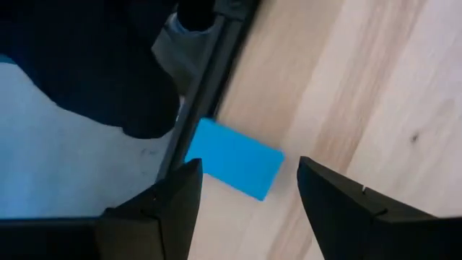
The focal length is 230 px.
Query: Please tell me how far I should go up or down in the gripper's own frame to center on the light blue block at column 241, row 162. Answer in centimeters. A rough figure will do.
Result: 2 centimeters down
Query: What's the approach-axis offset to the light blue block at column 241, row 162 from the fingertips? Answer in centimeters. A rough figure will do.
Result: 4 centimeters
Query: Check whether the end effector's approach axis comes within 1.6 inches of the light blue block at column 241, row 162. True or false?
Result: true
